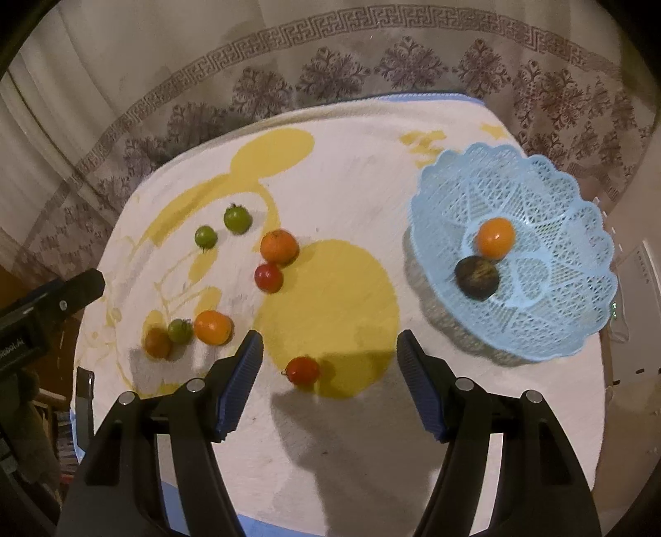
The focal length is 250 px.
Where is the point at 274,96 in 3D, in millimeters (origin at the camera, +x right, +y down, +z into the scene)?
(-113, -366, 436)

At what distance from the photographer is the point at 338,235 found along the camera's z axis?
270mm

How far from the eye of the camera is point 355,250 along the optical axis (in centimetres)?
25.6

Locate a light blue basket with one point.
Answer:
(550,331)

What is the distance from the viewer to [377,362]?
0.203 metres

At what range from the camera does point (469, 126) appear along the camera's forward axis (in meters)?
0.287

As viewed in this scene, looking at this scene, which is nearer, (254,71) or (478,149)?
(478,149)

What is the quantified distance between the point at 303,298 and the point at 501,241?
195mm

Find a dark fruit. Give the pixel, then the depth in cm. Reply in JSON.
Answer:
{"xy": [477, 277], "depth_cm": 18.0}

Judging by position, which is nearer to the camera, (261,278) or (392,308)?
(392,308)

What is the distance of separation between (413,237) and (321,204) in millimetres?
144

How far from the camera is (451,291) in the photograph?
18.4 cm

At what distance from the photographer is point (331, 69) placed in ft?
1.213

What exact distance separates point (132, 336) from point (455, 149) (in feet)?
1.697

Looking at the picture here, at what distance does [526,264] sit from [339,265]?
19.2cm

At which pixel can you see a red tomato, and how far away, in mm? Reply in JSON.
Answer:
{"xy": [303, 371], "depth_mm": 198}

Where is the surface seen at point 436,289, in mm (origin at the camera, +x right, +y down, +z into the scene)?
(74, 13, 162)

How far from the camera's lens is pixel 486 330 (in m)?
0.157

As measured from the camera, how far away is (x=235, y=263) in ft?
0.960

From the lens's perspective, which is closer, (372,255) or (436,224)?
(436,224)
